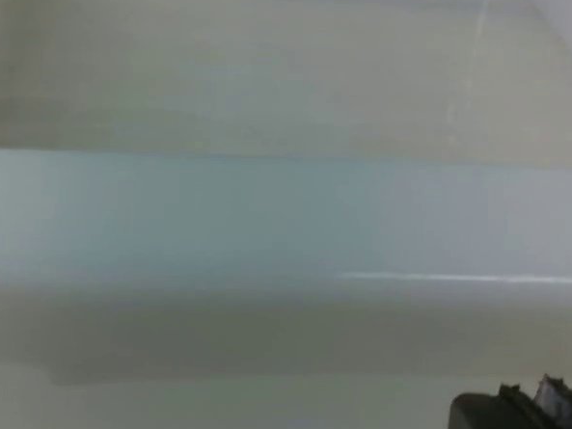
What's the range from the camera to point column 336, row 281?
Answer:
12.7 centimetres, roughly.
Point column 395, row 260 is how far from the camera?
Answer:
12.9 centimetres or so.
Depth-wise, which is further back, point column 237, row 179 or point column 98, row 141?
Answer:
point column 98, row 141
